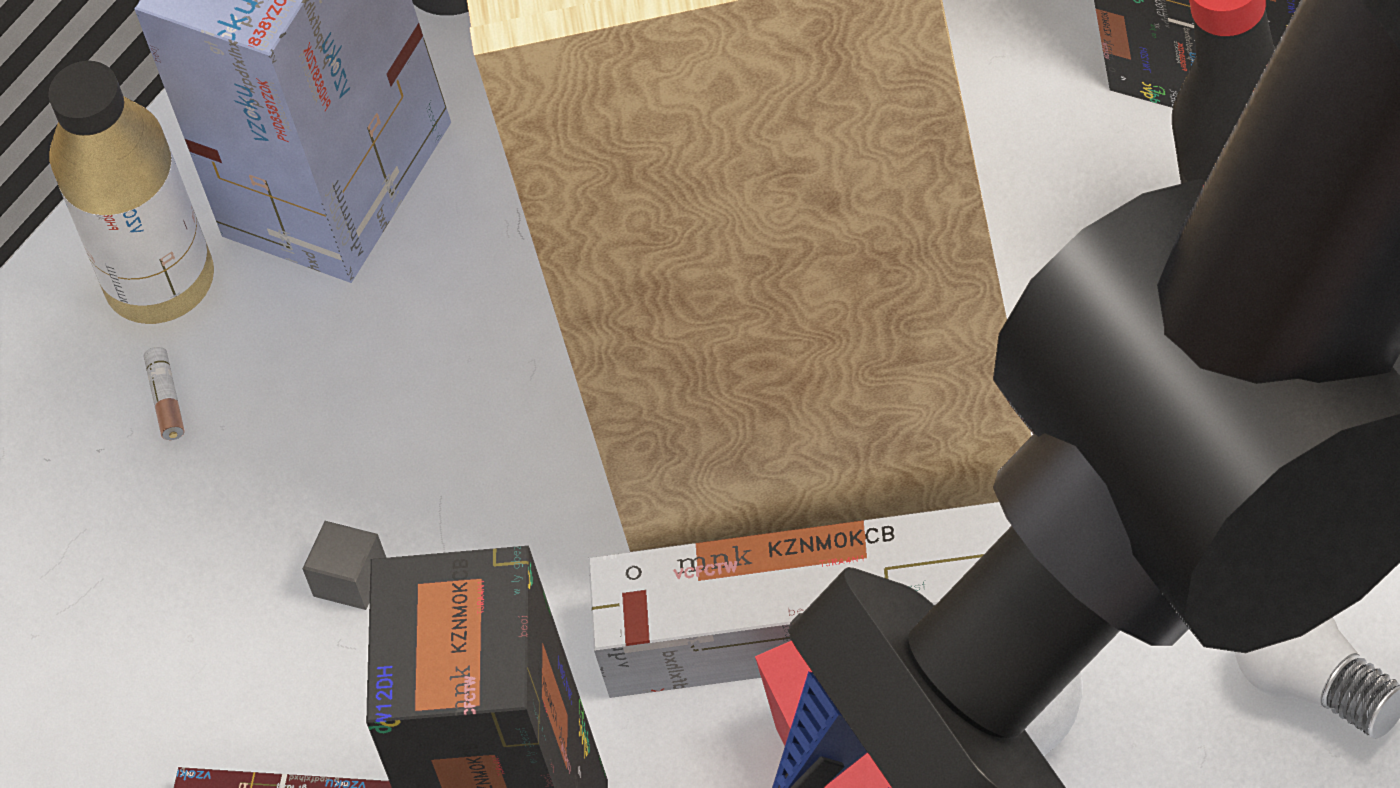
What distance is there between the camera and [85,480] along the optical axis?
9.201ft

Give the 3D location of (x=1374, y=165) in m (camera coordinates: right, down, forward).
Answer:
(0.217, -0.074, 2.078)

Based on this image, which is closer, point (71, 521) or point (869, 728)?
point (869, 728)

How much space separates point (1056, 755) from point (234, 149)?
450mm

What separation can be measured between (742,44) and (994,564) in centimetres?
30.2

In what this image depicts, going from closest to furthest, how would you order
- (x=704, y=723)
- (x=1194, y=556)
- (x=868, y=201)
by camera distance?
1. (x=1194, y=556)
2. (x=868, y=201)
3. (x=704, y=723)

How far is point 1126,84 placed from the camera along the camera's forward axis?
2822 mm

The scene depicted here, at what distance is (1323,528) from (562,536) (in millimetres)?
653

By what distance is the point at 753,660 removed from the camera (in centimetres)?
268.4

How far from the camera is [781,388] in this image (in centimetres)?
261.5

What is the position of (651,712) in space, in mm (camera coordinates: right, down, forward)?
(-20, 133, 2696)

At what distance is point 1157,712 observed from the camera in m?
2.659

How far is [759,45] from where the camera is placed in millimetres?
2424

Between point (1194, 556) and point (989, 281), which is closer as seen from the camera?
point (1194, 556)

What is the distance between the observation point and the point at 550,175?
2473mm

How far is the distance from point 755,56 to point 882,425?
0.869ft

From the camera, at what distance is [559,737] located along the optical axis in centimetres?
256.0

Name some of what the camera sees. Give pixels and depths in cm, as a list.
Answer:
- bottle (126, 198): 276.6 cm
- battery (164, 393): 281.0 cm
